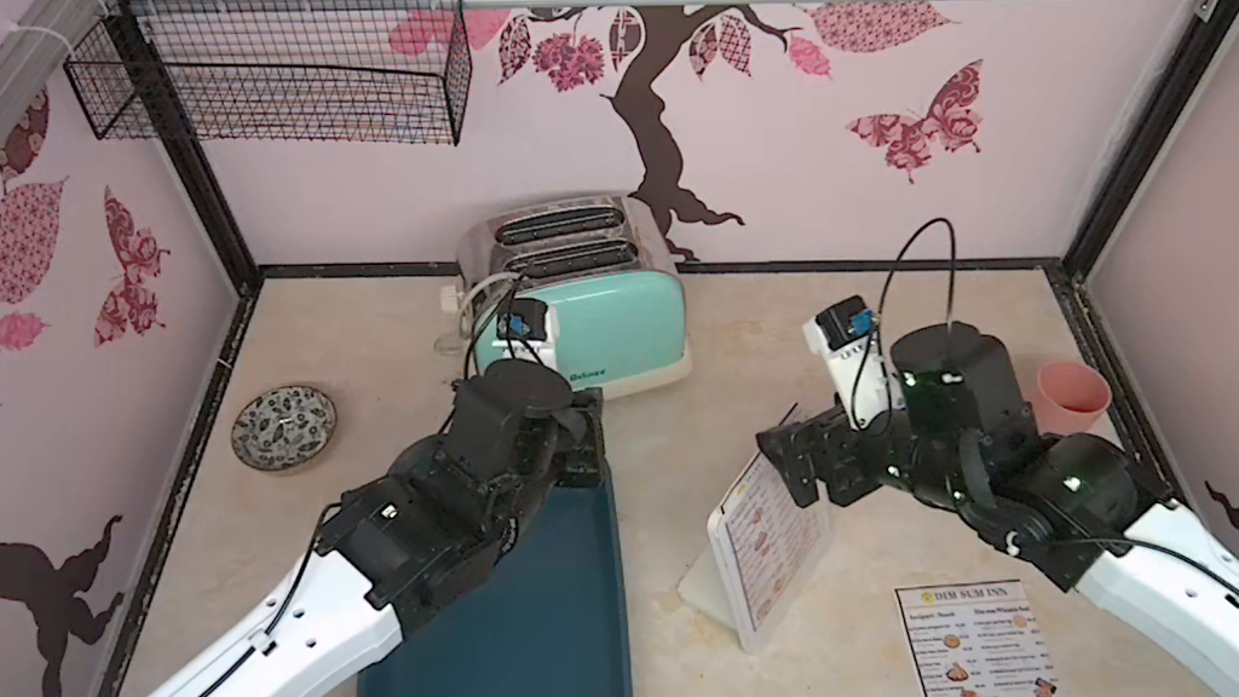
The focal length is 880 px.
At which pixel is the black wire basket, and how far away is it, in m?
(234, 40), 0.956 m
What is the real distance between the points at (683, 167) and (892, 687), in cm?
68.2
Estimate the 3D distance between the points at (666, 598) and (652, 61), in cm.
61.9
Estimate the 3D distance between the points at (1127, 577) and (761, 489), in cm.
35.7
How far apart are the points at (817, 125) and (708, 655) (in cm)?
65.6
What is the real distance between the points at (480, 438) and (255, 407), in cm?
61.2
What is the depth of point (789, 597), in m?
0.93
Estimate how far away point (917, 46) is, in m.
1.03
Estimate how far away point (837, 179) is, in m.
1.18
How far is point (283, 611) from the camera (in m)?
0.47
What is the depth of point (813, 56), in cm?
105.2
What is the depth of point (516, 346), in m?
0.61
